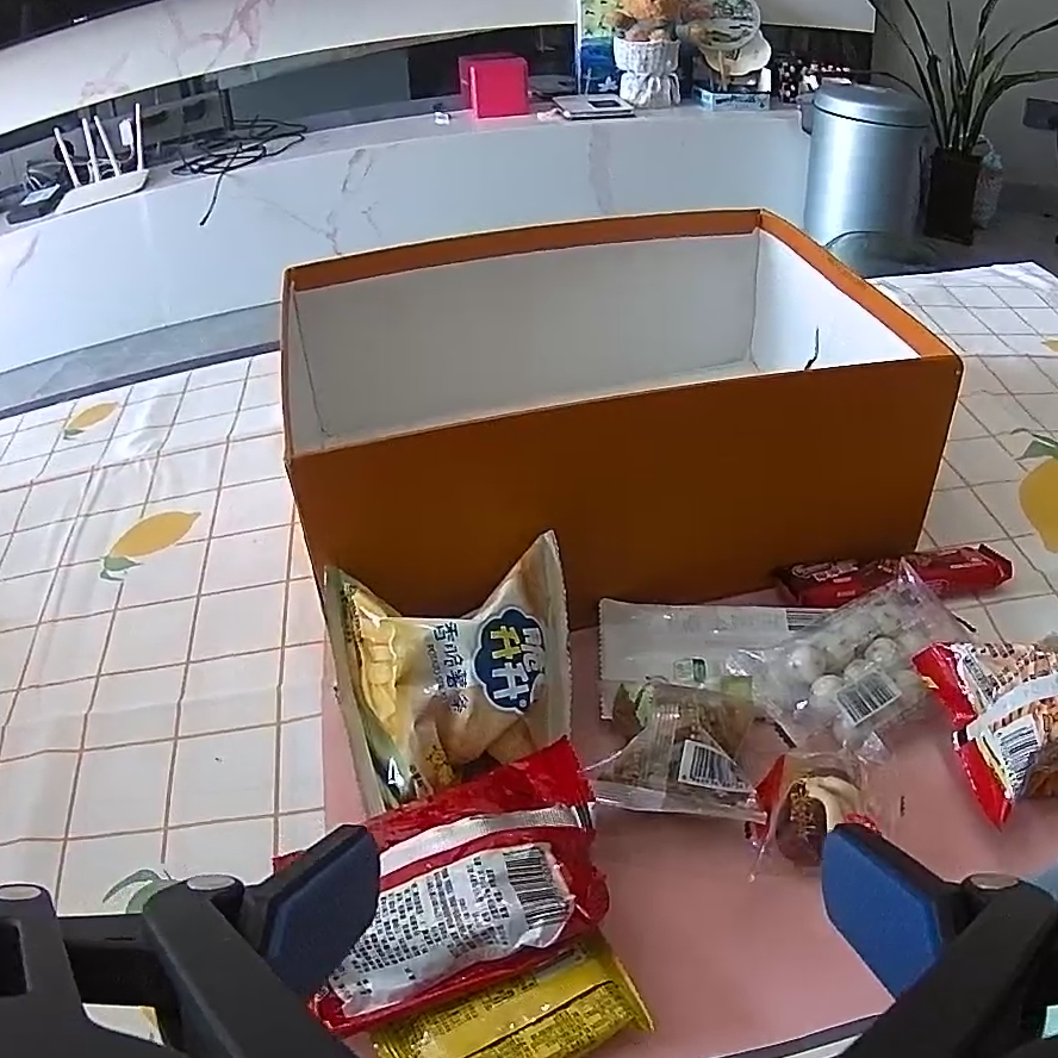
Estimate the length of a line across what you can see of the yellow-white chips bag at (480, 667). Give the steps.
Real size ≈ 8.4 cm
Edge pixels: (350, 689), (567, 653)
Apparent size = √((567 − 350)² + (689 − 653)²) = 220 px
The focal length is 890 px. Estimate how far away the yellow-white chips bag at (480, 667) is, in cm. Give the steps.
Distance = focal length × real size ÷ apparent size = 890 × 8.4 ÷ 220 = 34.0 cm
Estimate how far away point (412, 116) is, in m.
1.70
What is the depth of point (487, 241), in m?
0.47
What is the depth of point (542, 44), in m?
1.69
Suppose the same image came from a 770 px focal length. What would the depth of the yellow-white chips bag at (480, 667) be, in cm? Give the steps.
Distance = focal length × real size ÷ apparent size = 770 × 8.4 ÷ 220 = 29.4 cm
